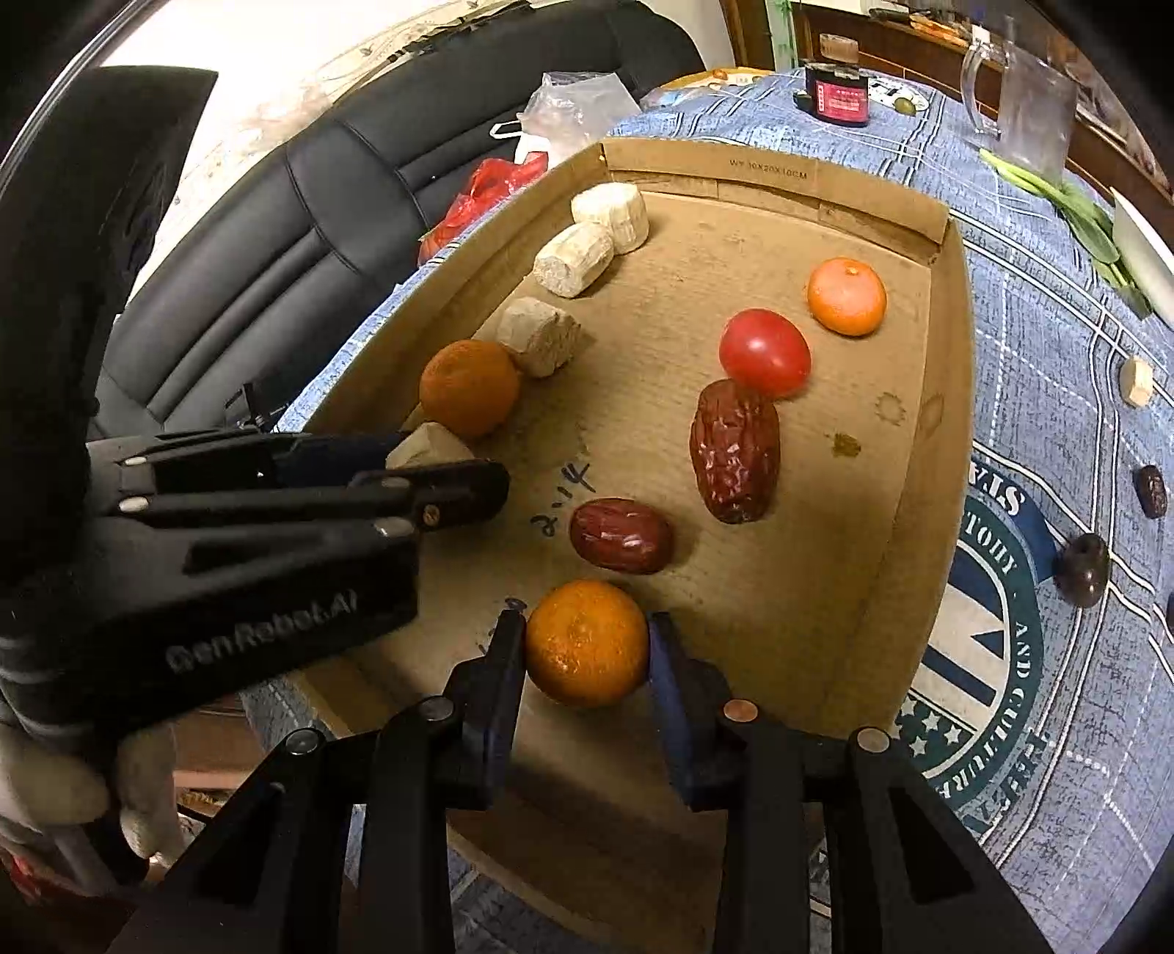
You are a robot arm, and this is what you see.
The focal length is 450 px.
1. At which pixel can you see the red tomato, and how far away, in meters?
765,352, 0.129 meters
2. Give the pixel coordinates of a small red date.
621,534
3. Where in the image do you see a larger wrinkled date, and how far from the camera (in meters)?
734,461, 0.119 meters
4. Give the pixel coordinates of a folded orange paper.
I can't spot any folded orange paper.
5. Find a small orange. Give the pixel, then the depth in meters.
588,643, 0.105 meters
